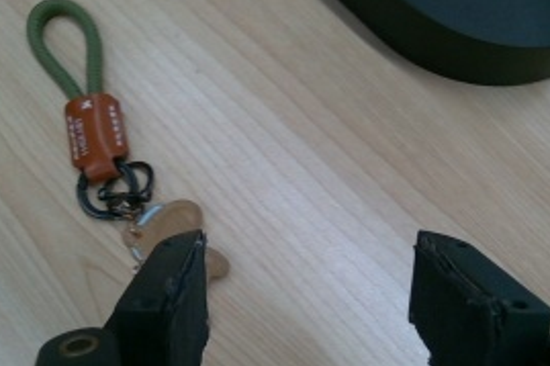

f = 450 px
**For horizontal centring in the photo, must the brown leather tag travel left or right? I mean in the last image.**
right

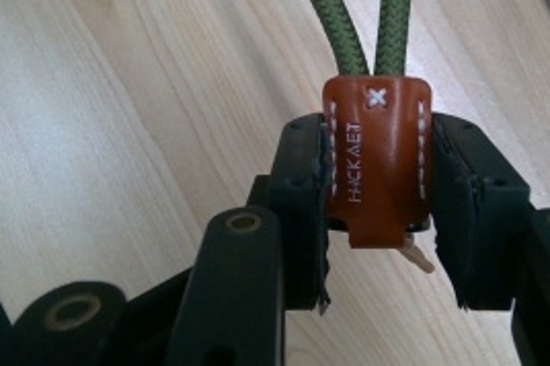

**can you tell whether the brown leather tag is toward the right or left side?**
right

